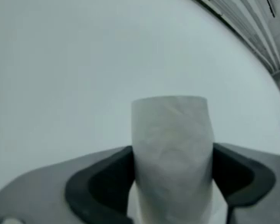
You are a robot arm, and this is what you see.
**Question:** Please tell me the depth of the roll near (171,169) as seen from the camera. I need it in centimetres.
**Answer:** Maybe 9.0 centimetres.

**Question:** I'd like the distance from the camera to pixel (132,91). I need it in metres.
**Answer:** Roughly 0.196 metres.

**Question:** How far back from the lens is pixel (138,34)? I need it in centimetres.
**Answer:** The depth is 24.9 centimetres.

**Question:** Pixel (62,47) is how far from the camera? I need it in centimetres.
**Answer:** Somewhere near 16.3 centimetres.

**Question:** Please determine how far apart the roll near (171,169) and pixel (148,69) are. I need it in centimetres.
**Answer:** About 19.2 centimetres, straight-line.

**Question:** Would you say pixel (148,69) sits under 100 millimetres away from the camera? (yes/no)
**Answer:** no

